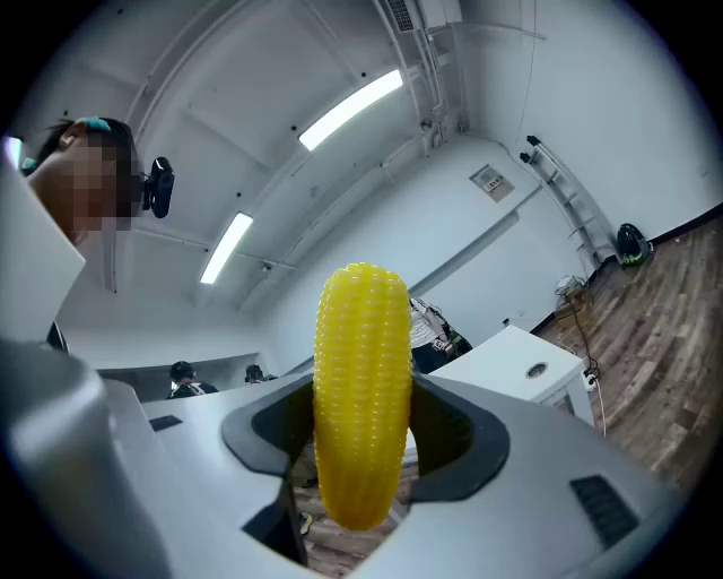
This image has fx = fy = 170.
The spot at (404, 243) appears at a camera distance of 240 cm.
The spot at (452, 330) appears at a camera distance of 161 cm.
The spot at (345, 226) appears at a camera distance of 280 cm.
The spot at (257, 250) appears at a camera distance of 257 cm.
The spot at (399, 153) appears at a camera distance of 213 cm.
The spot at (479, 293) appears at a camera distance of 203 cm.
